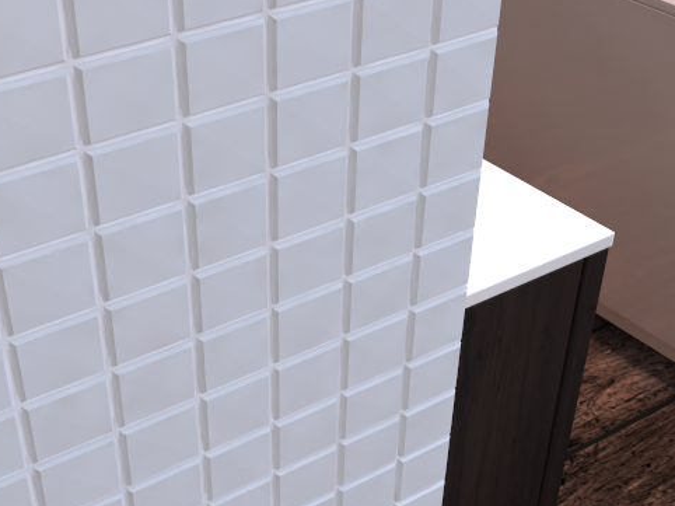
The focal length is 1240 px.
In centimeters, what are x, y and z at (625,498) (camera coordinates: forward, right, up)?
(187, 43, -37)

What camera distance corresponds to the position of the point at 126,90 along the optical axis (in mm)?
223

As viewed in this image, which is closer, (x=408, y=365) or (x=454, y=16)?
(x=454, y=16)

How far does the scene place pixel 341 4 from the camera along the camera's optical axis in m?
0.24

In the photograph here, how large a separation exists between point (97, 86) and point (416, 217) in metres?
0.10

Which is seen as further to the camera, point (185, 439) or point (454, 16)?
point (185, 439)

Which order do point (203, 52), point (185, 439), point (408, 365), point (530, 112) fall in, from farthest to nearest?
point (530, 112)
point (408, 365)
point (185, 439)
point (203, 52)

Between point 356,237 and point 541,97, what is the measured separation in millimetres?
1770

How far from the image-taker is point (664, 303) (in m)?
1.99

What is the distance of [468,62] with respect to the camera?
0.28 meters

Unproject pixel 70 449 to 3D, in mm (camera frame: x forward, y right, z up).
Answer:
(267, -58, -43)

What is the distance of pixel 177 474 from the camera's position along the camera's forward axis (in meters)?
0.29

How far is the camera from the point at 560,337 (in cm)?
86

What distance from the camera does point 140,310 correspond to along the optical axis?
0.84 feet

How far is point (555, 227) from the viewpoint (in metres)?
0.83

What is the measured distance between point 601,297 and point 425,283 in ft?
6.09

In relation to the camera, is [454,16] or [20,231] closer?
[20,231]

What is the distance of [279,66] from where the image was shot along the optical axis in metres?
0.24

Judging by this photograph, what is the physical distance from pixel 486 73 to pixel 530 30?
1737 millimetres

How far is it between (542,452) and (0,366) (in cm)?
74

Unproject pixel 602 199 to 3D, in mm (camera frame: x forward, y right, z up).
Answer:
(1989, 421, 84)

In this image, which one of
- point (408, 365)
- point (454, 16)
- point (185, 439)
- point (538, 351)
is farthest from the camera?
point (538, 351)
